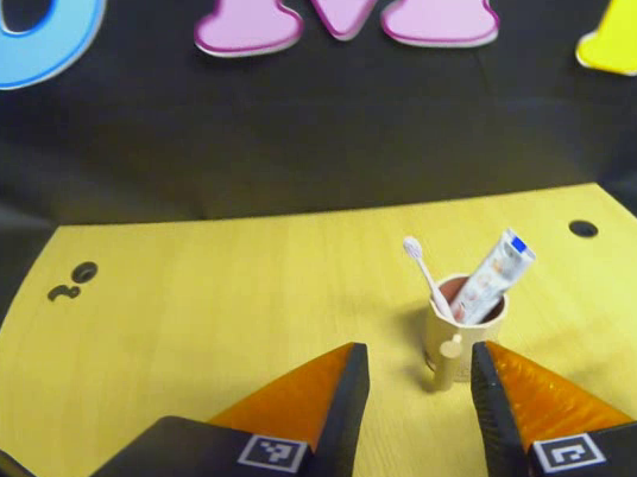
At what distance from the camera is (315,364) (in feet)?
0.450

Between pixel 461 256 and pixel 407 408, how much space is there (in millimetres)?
266

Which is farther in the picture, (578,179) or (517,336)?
(578,179)

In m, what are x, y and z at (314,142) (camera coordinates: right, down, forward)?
(-0.009, -0.143, 0.495)

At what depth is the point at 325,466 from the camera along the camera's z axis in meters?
0.078

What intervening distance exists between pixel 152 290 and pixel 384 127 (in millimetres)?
412

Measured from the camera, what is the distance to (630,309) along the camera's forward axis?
0.371 m

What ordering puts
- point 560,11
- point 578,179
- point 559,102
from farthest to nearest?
1. point 578,179
2. point 559,102
3. point 560,11

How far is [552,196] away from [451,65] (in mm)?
370

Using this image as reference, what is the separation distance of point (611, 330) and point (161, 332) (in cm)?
55.2

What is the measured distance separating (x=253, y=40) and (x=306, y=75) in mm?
81

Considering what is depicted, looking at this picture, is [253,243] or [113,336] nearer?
[113,336]

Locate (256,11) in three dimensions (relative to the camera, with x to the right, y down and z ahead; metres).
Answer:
(-0.086, -0.271, 0.345)

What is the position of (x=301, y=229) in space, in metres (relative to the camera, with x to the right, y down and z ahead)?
(-0.027, -0.015, 0.597)

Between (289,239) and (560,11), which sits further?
(289,239)

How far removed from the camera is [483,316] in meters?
0.354

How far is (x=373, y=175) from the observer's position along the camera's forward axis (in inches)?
21.40

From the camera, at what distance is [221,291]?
0.501 m

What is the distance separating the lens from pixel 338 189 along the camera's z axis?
56.4 centimetres

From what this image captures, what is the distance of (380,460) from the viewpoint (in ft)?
0.968

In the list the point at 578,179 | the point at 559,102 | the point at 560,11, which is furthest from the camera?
the point at 578,179

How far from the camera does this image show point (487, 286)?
0.336 meters

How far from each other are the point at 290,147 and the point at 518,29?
35.3 cm
